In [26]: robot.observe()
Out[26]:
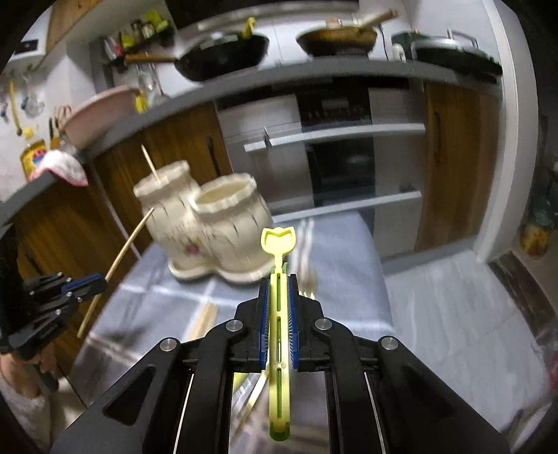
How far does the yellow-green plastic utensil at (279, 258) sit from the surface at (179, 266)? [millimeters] About 220 mm.
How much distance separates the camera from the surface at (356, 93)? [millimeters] I'd estimate 444 mm.
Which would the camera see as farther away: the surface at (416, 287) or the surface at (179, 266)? The surface at (416, 287) lies farther out.
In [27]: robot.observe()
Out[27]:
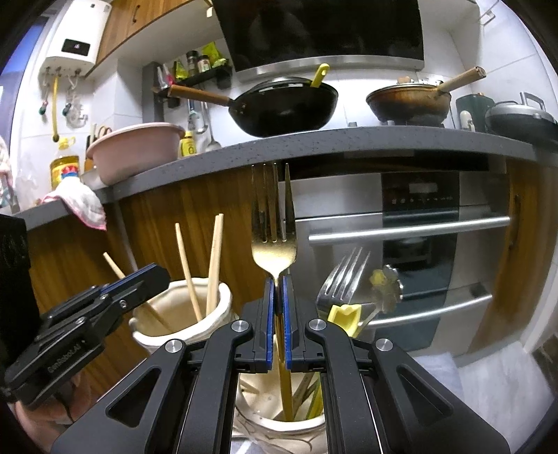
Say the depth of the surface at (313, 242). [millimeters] 378 mm.
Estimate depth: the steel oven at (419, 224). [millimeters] 371 mm.
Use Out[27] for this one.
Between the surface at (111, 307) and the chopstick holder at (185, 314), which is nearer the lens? The surface at (111, 307) is nearer the lens.
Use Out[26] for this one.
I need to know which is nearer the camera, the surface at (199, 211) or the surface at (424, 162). That would be the surface at (199, 211).
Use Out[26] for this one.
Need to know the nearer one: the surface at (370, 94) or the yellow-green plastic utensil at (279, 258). The yellow-green plastic utensil at (279, 258) is nearer.
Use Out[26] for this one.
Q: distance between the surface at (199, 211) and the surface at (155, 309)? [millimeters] Just about 172 mm.
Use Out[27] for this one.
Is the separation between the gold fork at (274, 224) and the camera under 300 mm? yes
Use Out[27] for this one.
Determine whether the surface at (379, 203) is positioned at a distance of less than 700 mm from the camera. yes
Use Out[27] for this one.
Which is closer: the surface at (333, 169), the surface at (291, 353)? The surface at (291, 353) is nearer the lens.
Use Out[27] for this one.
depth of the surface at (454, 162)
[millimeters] About 344 mm.
